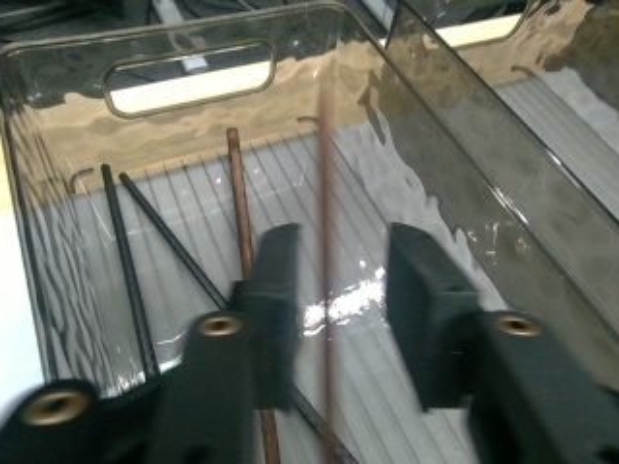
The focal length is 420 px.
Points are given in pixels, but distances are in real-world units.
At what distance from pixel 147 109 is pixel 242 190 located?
63mm

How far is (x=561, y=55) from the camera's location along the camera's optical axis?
30.9 centimetres

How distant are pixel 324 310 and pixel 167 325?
0.071 metres

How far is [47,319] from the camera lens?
0.112m

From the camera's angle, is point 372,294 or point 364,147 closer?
point 372,294

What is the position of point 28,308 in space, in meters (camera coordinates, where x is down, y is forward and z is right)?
(0.034, 0.182, -0.124)

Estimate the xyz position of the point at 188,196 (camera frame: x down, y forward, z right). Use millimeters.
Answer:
(-19, 223, -65)

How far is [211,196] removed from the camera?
22.5cm

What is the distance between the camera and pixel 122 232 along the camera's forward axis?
20.5 cm

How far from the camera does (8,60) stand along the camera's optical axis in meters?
0.164

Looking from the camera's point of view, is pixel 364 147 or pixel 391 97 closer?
pixel 391 97

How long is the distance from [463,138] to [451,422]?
0.430ft

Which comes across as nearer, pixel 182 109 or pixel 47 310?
pixel 47 310

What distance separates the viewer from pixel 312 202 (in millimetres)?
230

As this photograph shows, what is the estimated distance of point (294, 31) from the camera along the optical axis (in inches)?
8.24

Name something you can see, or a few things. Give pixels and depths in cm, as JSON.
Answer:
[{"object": "blurred brown chopstick", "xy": [327, 194], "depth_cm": 23.4}, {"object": "bin", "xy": [41, 116], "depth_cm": 18.7}]

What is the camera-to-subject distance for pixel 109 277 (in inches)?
7.59

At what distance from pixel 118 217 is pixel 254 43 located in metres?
0.110
